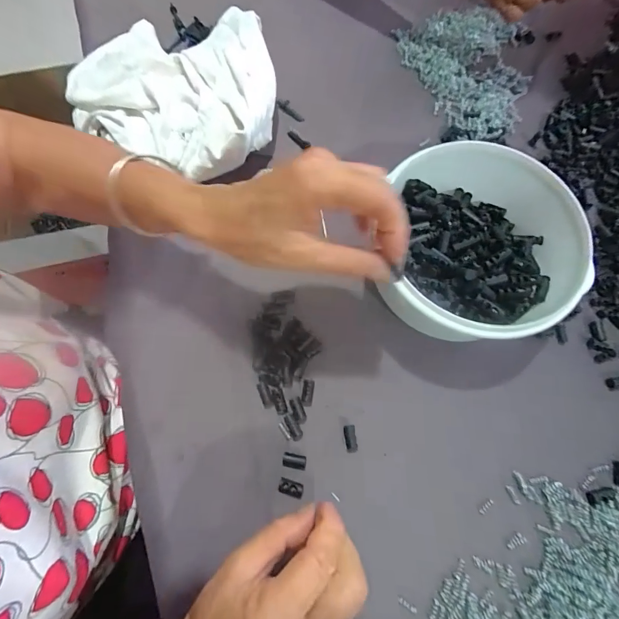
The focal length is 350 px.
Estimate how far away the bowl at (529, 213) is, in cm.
29.7
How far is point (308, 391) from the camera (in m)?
0.289
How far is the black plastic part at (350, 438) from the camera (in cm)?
29.0
